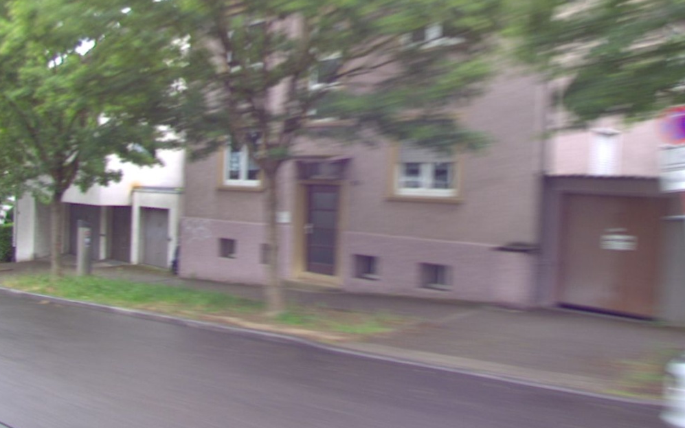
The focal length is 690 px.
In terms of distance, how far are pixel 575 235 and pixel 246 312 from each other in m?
6.12

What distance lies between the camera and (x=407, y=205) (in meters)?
14.5

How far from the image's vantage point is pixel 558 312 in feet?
39.0

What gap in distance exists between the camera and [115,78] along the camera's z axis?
1310 cm

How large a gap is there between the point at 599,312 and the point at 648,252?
4.80 ft

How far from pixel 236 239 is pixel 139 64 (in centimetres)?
675

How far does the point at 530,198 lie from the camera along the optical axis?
12.5 m

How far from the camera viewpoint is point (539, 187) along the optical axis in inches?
490

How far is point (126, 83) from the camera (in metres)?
12.6

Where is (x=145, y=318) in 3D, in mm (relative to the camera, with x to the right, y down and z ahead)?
(-3673, 1894, 12962)

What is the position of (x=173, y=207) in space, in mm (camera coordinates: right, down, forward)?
(-5785, -232, 23745)

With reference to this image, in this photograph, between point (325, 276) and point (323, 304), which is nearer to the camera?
point (323, 304)

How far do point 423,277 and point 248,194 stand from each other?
594 cm

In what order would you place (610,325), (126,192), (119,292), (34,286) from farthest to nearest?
(126,192), (34,286), (119,292), (610,325)

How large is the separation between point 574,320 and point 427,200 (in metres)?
4.24

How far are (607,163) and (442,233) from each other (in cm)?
415

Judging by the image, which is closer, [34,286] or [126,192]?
[34,286]

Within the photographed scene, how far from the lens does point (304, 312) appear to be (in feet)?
39.9

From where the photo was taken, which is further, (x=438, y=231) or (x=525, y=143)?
(x=438, y=231)

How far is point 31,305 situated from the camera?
49.8 ft

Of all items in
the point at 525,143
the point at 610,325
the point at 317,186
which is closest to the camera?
the point at 610,325

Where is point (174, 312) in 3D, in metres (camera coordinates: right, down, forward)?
(-3.10, 1.78, 12.84)

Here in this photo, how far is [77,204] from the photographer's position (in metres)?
27.0
